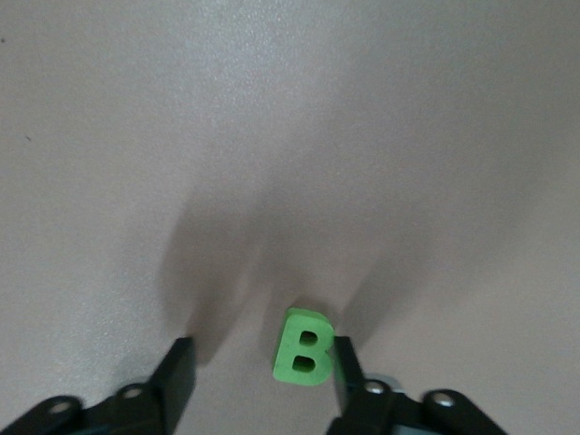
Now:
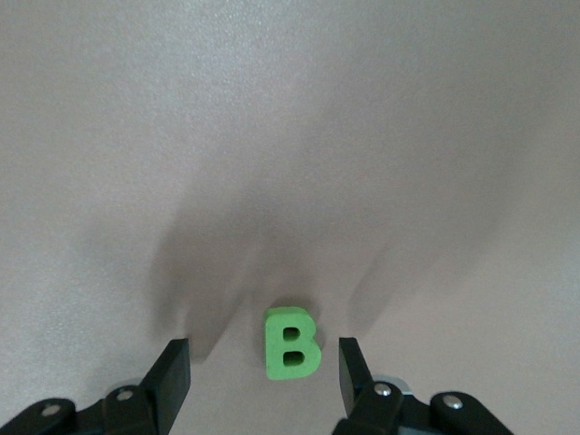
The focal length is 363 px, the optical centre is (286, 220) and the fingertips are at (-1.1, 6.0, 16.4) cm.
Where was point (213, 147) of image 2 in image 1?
[240, 149]
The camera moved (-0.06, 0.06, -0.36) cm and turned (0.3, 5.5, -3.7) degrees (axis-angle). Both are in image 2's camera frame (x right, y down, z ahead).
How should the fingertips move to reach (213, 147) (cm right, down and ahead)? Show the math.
Same point in image 1: (240, 149)
Lens distortion: small
Without the rotation = (240, 149) rotated by (-0.3, -5.5, 3.7) degrees = (209, 146)
Disparity in x = 209 - 213 = -4 px, too small to triangulate
Estimated depth ~ 14.8 cm
Right of the camera = (x - centre x) * depth / focal length = (213 - 286) * 14.8 / 363 = -3.0 cm
Down from the camera = (y - centre y) * depth / focal length = (147 - 220) * 14.8 / 363 = -3.0 cm
Offset = (right, down, depth) - fingertips = (-3.0, -3.0, 14.8) - (-1.1, 6.0, 16.4) = (-1.9, -9.0, -1.6) cm
Between the fingers? no
